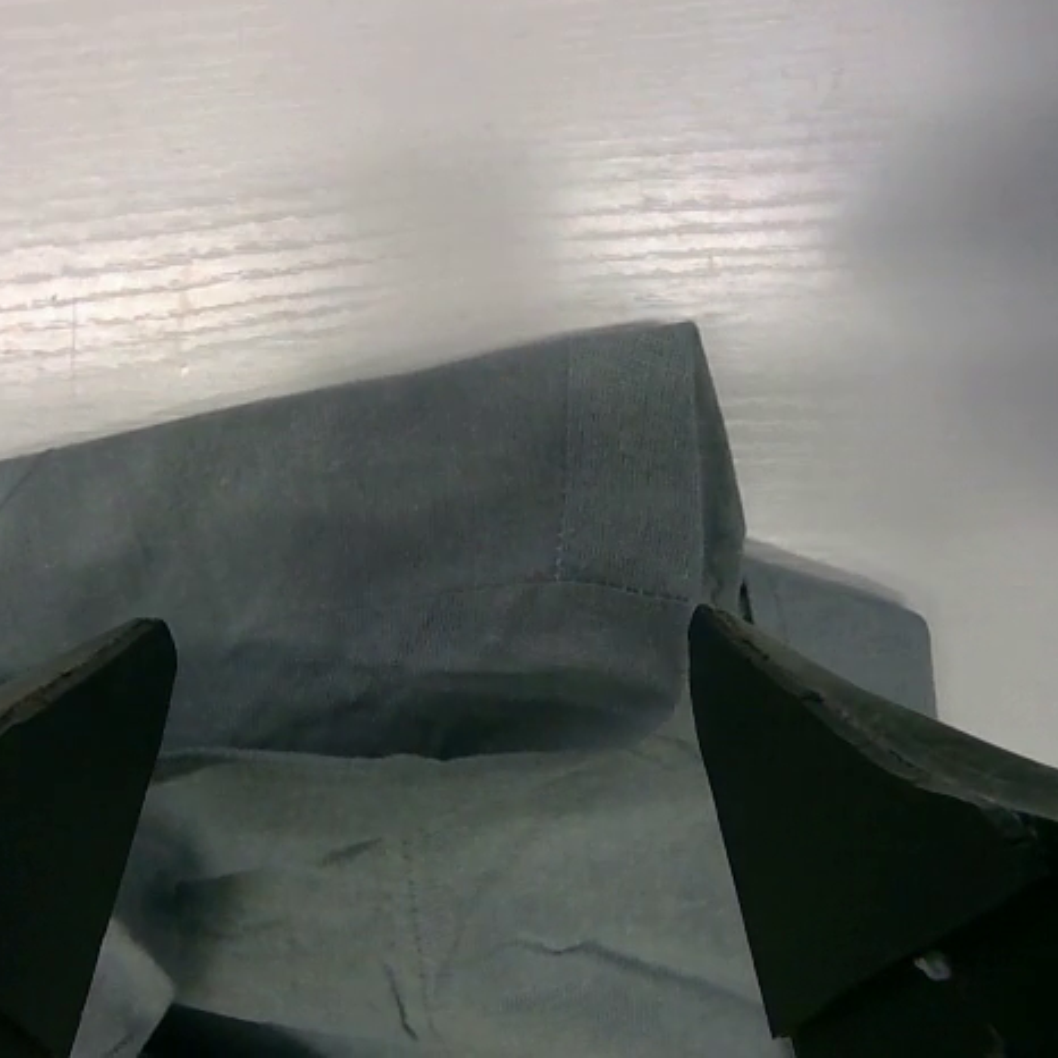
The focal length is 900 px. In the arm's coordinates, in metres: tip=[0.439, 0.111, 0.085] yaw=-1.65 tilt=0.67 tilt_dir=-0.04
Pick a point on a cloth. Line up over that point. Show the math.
Cloth: pixel (425, 582)
Spot straight below the gripper: (442, 567)
Error right in the image ≈ -0.004 m
Error up in the image ≈ -0.003 m
Image right, in the arm's axes = (cos(yaw), sin(yaw)) = (cos(-1.65), sin(-1.65)) = (-0.079, -0.997)
Image up, in the arm's axes = (-sin(yaw), cos(yaw)) = (0.997, -0.079)
Move = error right · image right + error up · image up = -0.004 · (-0.079, -0.997) + (-0.003) · (0.997, -0.079) = (-0.003, 0.004) m
New position = tip + move = (0.439, 0.111) + (-0.003, 0.004) = (0.436, 0.115) m
Distance to move = √((-0.003)² + 0.004²) = 0.005 m
Lined up to begin with (within 0.02 m)? 0.005 < 0.02, so yes
